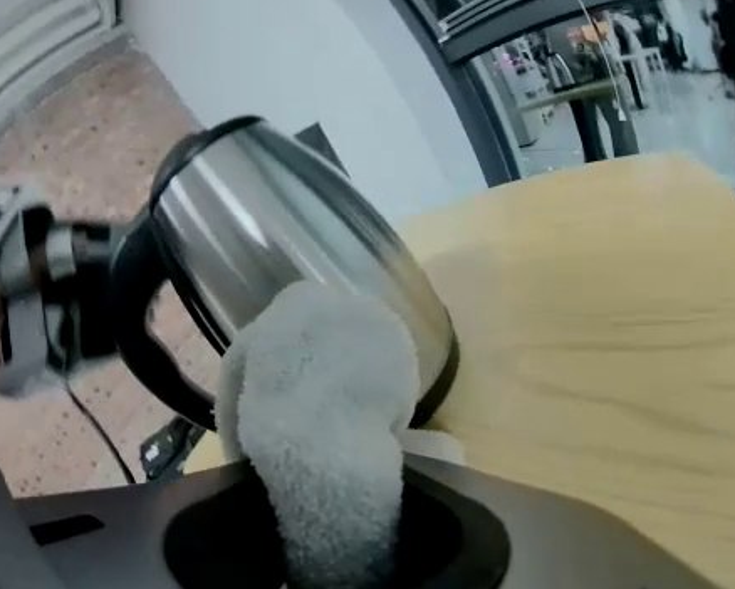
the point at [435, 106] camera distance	25in.
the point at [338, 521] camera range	2in.
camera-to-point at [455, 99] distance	27in.
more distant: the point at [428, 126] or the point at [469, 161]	The point at [469, 161].
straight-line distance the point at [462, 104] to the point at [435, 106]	5in.
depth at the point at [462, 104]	27in.
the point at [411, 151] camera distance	25in.
